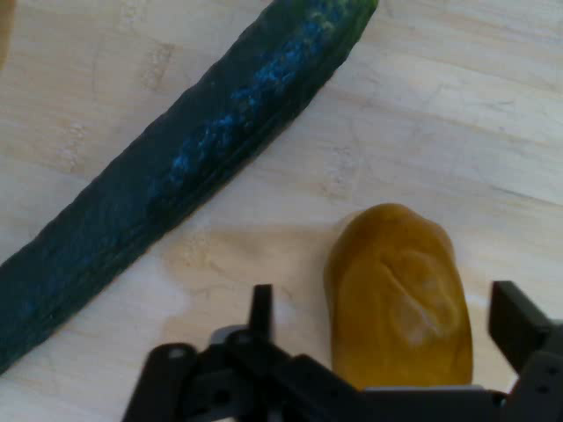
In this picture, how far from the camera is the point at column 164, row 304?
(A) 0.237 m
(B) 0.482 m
(A) 0.237 m
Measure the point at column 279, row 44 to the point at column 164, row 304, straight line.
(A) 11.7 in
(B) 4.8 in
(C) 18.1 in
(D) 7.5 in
(B) 4.8 in
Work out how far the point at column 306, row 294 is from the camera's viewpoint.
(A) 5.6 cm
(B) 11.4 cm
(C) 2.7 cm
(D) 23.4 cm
(D) 23.4 cm
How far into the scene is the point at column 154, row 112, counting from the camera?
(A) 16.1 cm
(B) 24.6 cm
(B) 24.6 cm
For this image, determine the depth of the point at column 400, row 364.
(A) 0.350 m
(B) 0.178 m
(B) 0.178 m
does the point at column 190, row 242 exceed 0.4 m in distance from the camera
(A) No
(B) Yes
(A) No
